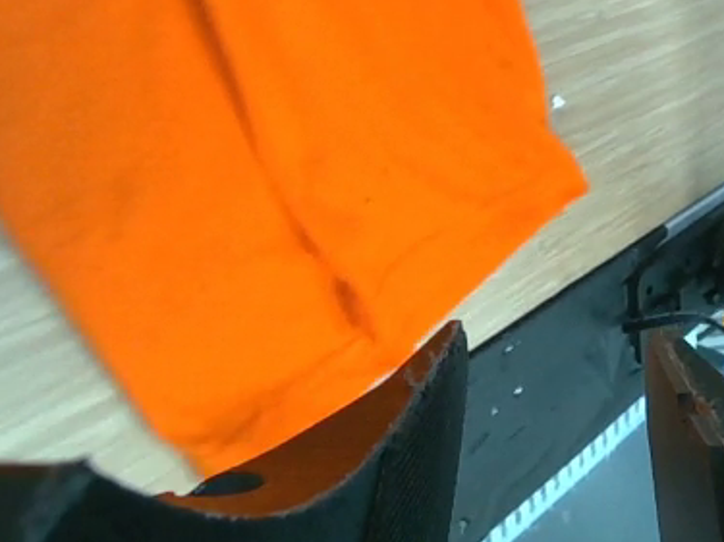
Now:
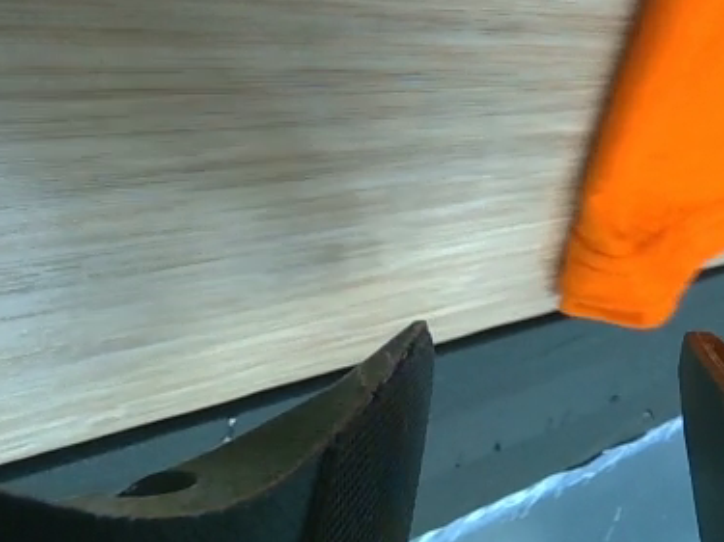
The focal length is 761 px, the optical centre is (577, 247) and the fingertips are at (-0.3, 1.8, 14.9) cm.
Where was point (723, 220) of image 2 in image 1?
[333, 374]
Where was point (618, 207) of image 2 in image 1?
[185, 422]
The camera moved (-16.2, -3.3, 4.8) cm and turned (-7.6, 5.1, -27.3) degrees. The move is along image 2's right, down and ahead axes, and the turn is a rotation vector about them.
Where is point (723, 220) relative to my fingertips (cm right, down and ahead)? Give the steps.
Same point in image 1: (333, 374)
Lens distortion: small
Without the rotation = (333, 374) rotated by (7.6, -5.1, 27.3) degrees = (251, 133)
Disparity in x = 251 - 723 = -472 px
Pixels from centre = 251 - 577 = -326 px
Depth = (focal length × move right - pixels from centre × move ahead) / disparity = (761 × (-16.2) - (-326) × 4.8) / (-472) = (-12328.2 - (-1564.8)) / (-472) = -10763.4 / (-472) = 22.8 cm
Right of the camera = (x - centre x) × depth / focal length = (723 - 577) × 22.8 / 761 = 4.4 cm
Down from the camera = (y - centre y) × depth / focal length = (220 - 247) × 22.8 / 761 = -0.8 cm
From the fingertips = (right, down, depth) - fingertips = (4.4, -0.8, 22.8) - (-0.3, 1.8, 14.9) = (4.7, -2.6, 7.9) cm
Between the fingers? no
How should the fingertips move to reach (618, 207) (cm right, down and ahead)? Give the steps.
Same point in image 1: (185, 422)
Lens distortion: small
Without the rotation = (185, 422) rotated by (7.6, -5.1, 27.3) degrees = (84, 105)
Disparity in x = 84 - 618 = -534 px
Pixels from centre = 84 - 577 = -493 px
Depth = (focal length × move right - pixels from centre × move ahead) / disparity = (761 × (-16.2) - (-493) × 4.8) / (-534) = (-12328.2 - (-2366.4)) / (-534) = -9961.8 / (-534) = 18.7 cm
Right of the camera = (x - centre x) × depth / focal length = (618 - 577) × 18.7 / 761 = 1.0 cm
Down from the camera = (y - centre y) × depth / focal length = (207 - 247) × 18.7 / 761 = -1.0 cm
From the fingertips = (right, down, depth) - fingertips = (1.0, -1.0, 18.7) - (-0.3, 1.8, 14.9) = (1.3, -2.8, 3.8) cm
Between the fingers? no
